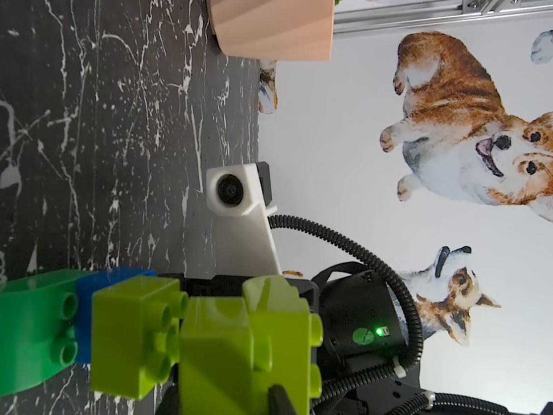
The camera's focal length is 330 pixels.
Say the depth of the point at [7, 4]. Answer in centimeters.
Close to 10.8 centimeters.
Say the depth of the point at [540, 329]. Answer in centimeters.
Close to 70.7 centimeters.
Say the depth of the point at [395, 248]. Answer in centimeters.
Close to 72.7 centimeters.
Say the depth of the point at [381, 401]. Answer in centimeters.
Close to 27.8 centimeters.
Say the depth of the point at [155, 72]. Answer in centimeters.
Close to 22.5 centimeters.
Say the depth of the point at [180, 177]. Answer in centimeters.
Close to 27.0 centimeters.
